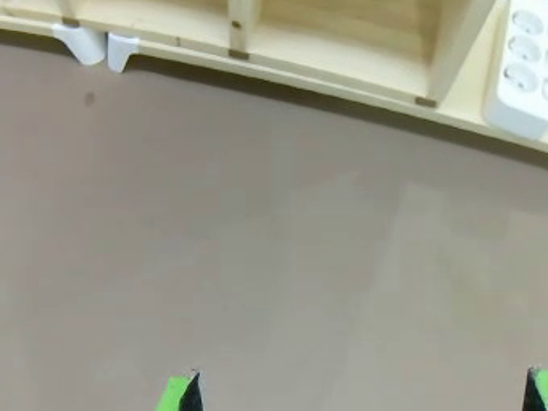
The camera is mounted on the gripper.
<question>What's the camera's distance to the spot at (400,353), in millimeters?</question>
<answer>515 millimeters</answer>
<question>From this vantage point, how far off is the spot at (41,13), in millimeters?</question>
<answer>576 millimeters</answer>
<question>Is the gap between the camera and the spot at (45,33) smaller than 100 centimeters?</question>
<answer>yes</answer>
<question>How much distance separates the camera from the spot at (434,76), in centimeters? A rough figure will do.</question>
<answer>53 centimeters</answer>
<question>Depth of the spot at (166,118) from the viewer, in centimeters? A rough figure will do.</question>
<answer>60 centimeters</answer>
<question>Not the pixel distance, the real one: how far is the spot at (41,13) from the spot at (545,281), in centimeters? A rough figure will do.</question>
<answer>60 centimeters</answer>
